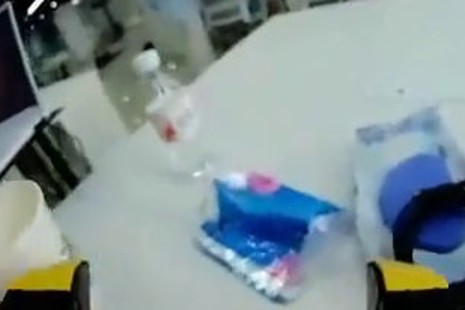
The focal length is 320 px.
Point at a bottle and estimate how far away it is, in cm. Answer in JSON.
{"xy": [170, 110], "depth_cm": 38.0}
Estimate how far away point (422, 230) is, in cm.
20.4
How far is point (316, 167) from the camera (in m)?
0.34
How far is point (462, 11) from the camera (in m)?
0.53
